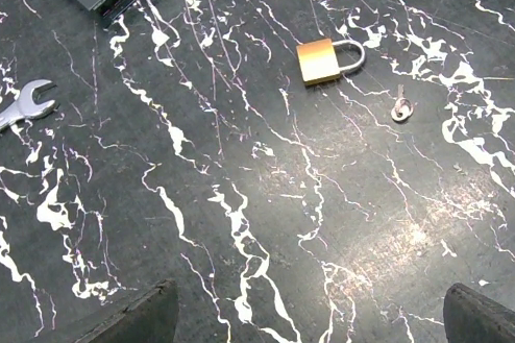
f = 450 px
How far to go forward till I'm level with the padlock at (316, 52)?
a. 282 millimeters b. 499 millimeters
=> a
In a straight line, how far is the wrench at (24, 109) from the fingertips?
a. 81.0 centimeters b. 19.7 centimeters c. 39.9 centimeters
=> c
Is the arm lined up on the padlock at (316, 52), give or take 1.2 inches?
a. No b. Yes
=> a
